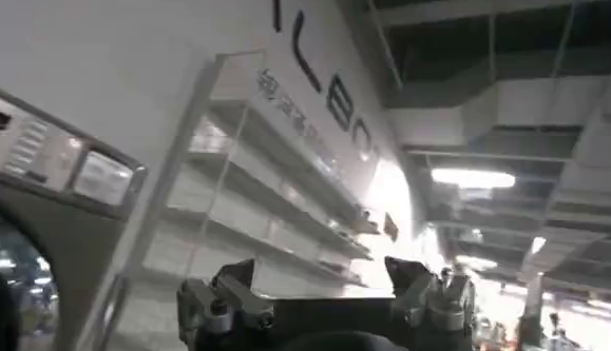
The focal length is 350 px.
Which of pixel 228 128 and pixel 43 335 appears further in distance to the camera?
pixel 228 128

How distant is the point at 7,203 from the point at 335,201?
3.069 m

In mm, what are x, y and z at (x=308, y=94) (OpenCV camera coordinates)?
(27, -729, 3173)

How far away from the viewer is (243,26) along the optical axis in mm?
2305

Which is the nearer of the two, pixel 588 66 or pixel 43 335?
pixel 43 335

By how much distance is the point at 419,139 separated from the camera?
5.949 m

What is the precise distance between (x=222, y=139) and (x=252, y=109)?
330mm

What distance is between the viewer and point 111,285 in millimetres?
1619

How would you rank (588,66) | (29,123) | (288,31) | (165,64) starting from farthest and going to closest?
(588,66) → (288,31) → (165,64) → (29,123)

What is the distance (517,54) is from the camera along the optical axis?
15.751 feet

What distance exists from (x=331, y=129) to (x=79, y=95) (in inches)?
100.67

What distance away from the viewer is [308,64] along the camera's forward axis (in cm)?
313.6

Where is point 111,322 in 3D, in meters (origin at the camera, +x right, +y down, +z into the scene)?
(-0.926, 0.698, 1.636)

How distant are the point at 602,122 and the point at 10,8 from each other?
575.5 cm

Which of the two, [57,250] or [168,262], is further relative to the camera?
[168,262]

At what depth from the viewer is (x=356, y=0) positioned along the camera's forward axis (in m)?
4.028

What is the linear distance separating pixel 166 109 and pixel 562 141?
622.6 cm

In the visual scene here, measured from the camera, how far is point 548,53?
181.42 inches

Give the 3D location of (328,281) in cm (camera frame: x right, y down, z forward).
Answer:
(26.0, 120.2, 391.3)

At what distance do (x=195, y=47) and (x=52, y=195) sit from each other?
5.079 ft

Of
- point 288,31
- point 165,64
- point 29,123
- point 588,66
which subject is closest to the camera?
point 29,123

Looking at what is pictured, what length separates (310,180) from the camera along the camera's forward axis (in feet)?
9.788

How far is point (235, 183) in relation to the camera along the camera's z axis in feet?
7.311
